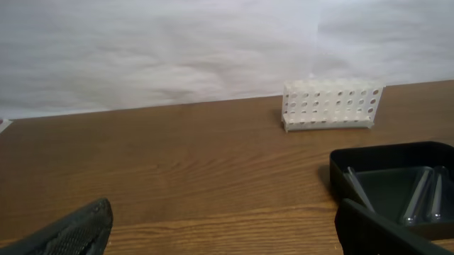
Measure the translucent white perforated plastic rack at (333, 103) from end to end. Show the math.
Actual size: about 19.4 cm
Edge pixels: (282, 106), (378, 102)
Size in pixels = sqrt((378 - 282)^2 + (106 - 102)^2) = 96 px
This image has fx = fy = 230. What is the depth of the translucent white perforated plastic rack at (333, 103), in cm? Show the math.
Depth = focal length * actual size / size in pixels = 230 * 19.4 / 96 = 46.5 cm
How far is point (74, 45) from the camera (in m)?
0.54
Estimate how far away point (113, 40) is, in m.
0.54
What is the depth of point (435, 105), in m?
0.54
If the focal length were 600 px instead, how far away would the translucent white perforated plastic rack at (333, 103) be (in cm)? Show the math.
Depth = focal length * actual size / size in pixels = 600 * 19.4 / 96 = 121.2 cm
